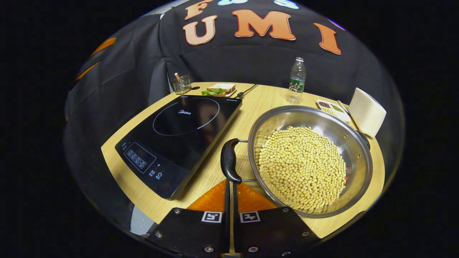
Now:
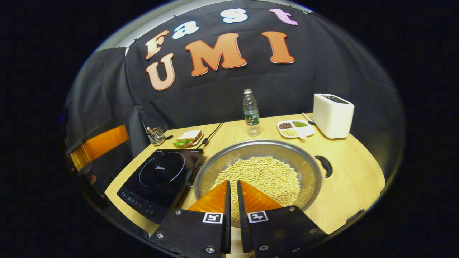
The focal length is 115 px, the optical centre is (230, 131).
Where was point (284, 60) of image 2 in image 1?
[332, 50]
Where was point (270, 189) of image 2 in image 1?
[315, 159]
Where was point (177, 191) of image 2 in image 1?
[205, 141]
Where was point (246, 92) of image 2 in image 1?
[298, 60]
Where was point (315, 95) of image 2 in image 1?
[357, 89]
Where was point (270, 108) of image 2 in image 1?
[308, 85]
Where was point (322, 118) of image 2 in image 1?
[358, 111]
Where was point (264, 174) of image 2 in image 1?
[308, 142]
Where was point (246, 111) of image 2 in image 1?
[294, 77]
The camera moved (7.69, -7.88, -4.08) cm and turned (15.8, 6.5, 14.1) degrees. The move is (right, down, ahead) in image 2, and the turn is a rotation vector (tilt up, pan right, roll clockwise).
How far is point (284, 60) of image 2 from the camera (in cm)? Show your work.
Match in image 1: (332, 50)
Lens distortion: too large to triangulate
Estimated depth ≈ 50.6 cm
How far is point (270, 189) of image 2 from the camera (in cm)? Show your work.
Match in image 1: (315, 159)
Lens distortion: too large to triangulate
Estimated depth ≈ 22.2 cm
